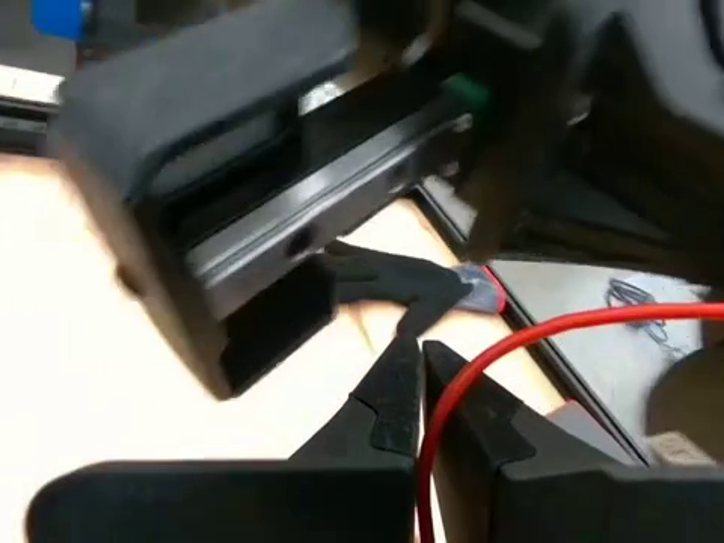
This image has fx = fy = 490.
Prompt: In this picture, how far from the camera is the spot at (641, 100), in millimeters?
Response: It's roughly 73 millimeters from the lens.

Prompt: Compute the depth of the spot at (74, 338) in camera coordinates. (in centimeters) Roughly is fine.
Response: Looks like 33 centimeters.

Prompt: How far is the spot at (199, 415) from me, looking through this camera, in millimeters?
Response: Close to 318 millimeters.

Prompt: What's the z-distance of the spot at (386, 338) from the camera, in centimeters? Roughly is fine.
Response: About 44 centimeters from the camera.

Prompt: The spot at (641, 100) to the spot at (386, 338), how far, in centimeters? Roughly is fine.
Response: The distance is about 38 centimeters.

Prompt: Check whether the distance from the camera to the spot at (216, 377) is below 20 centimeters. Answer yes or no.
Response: Yes.

